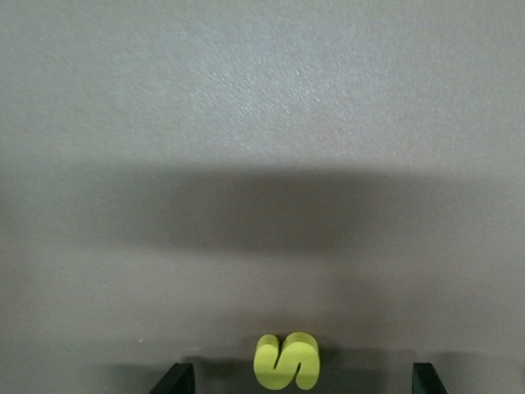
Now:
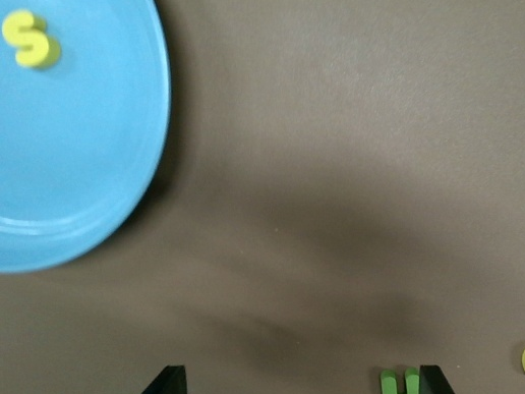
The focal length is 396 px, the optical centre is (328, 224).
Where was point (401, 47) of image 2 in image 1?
[208, 23]
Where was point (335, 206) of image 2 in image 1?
[208, 278]
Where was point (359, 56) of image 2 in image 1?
[153, 57]
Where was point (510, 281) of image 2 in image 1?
[486, 289]
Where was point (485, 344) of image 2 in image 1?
[486, 381]
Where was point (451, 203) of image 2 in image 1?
[366, 215]
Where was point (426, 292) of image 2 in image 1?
[382, 345]
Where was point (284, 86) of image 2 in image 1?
[62, 137]
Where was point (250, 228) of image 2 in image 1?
[103, 352]
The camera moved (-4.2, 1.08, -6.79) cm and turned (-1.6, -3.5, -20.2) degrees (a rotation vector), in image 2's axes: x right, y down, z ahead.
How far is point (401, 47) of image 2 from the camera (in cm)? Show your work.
Match in image 1: (208, 23)
Lens distortion: small
Without the rotation = (208, 23) rotated by (1.6, 3.5, 20.2) degrees = (310, -14)
Parallax in x = 310 - 401 = -91 px
Pixels from centre = 310 - 328 = -18 px
Depth = (focal length * move right - pixels from centre * move ahead) / parallax = (396 * (-4.2) - (-18) * (-6.79)) / (-91) = (-1663.2 - 122.22) / (-91) = -1785.42 / (-91) = 19.6 cm
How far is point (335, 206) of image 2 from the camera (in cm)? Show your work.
Match in image 1: (208, 278)
Lens distortion: small
Without the rotation = (208, 278) rotated by (1.6, 3.5, 20.2) degrees = (225, 227)
Parallax in x = 225 - 335 = -110 px
Pixels from centre = 225 - 328 = -103 px
Depth = (focal length * move right - pixels from centre * move ahead) / parallax = (396 * (-4.2) - (-103) * (-6.79)) / (-110) = (-1663.2 - 699.37) / (-110) = -2362.57 / (-110) = 21.5 cm
